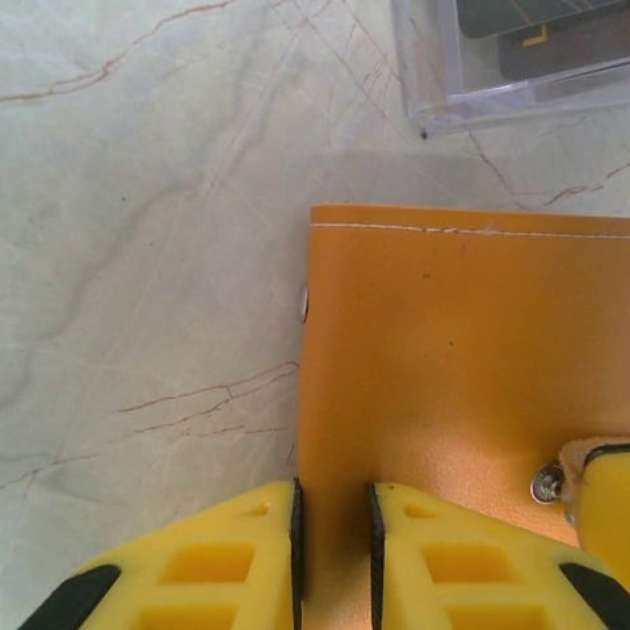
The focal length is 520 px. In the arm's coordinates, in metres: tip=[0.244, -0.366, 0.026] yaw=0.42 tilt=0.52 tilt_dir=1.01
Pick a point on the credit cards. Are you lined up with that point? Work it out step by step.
Credit cards: pixel (578, 32)
Where the gripper would land: (338, 511)
Error right in the image ~ 0.040 m
Error up in the image ~ 0.083 m
Image right, in the arm's axes = (cos(yaw), sin(yaw)) = (cos(0.42), sin(0.42)) = (0.913, 0.408)
Image up, in the arm's axes = (-sin(yaw), cos(yaw)) = (-0.408, 0.913)
Move = error right * image right + error up * image up = 0.040 * (0.913, 0.408) + 0.083 * (-0.408, 0.913) = (0.003, 0.092) m
Goal = tip + move = (0.244, -0.366) + (0.003, 0.092) = (0.247, -0.274) m
Distance to move = sqrt(0.003**2 + 0.092**2) = 0.092 m
Lined up (within 0.02 m)? 0.092 >= 0.02, so no
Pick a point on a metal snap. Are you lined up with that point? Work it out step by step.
Metal snap: pixel (547, 487)
Where the gripper would land: (338, 511)
Error right in the image ~ 0.038 m
Error up in the image ~ 0.002 m
Image right, in the arm's axes = (cos(yaw), sin(yaw)) = (cos(0.42), sin(0.42)) = (0.913, 0.408)
Image up, in the arm's axes = (-sin(yaw), cos(yaw)) = (-0.408, 0.913)
Move = error right * image right + error up * image up = 0.038 * (0.913, 0.408) + 0.002 * (-0.408, 0.913) = (0.034, 0.017) m
Goal = tip + move = (0.244, -0.366) + (0.034, 0.017) = (0.278, -0.349) m
Distance to move = sqrt(0.034**2 + 0.017**2) = 0.038 m
Lined up (within 0.02 m)? 0.038 >= 0.02, so no
